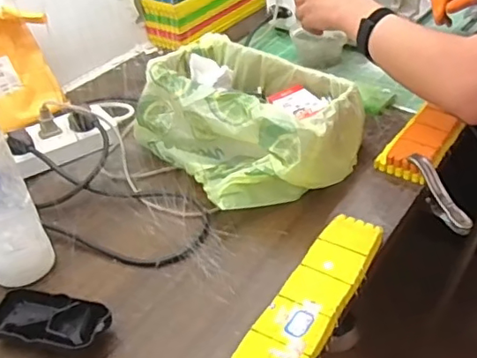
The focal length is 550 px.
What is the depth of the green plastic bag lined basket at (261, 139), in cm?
71.1
